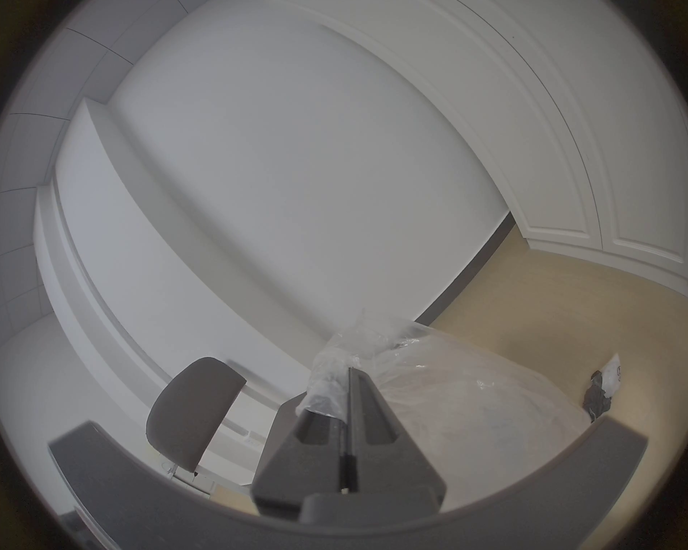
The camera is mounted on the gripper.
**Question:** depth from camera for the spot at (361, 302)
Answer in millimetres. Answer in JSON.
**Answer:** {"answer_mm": 890}

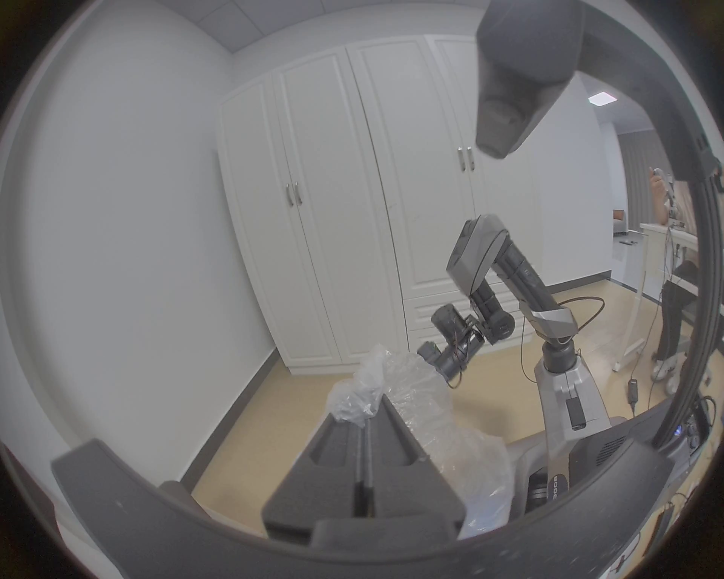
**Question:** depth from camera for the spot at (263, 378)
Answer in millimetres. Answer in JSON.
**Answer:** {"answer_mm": 1208}

